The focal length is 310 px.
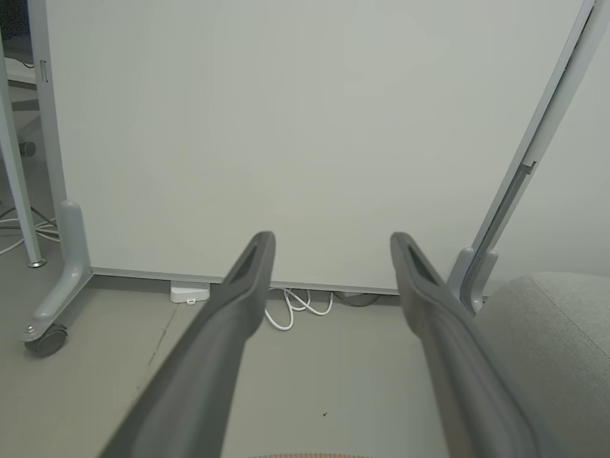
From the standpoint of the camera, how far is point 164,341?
722 mm

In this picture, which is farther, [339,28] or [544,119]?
[544,119]

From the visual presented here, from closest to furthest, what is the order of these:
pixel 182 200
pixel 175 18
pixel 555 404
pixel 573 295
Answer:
pixel 555 404, pixel 573 295, pixel 175 18, pixel 182 200

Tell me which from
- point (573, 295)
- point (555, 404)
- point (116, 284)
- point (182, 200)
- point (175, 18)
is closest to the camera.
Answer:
point (555, 404)

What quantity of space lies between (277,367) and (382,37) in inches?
28.12

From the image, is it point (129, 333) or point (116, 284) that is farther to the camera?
point (116, 284)

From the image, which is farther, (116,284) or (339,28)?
(116,284)

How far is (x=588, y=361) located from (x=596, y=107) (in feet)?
1.970

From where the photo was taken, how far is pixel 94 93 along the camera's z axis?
0.599 metres

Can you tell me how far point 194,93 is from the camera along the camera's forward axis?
23.76 inches

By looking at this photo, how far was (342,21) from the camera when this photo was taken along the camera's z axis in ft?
1.794

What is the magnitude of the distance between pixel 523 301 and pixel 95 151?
2.859ft

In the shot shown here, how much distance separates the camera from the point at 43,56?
1.856 ft

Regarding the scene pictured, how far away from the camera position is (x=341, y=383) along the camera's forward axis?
0.688 m

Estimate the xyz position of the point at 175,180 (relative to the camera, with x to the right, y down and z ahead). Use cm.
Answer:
(-26.9, -10.2, 68.7)

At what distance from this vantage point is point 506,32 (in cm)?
55.6

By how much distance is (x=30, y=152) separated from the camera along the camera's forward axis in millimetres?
1459

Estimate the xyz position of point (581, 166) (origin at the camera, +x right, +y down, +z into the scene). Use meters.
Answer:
(0.710, -0.159, 0.700)

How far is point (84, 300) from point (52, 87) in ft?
1.562

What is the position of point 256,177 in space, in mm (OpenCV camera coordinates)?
(-103, -112, 691)

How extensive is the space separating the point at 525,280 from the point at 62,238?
3.187 ft

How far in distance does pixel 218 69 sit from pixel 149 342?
1.920 feet

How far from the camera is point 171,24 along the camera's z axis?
548mm
